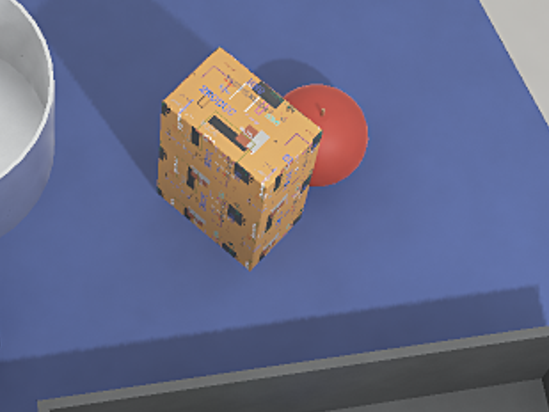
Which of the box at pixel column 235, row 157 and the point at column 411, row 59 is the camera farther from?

The point at column 411, row 59

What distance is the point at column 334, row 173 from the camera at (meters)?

Roughly 1.40 meters

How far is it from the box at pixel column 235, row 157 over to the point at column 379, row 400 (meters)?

Roughly 0.24 meters

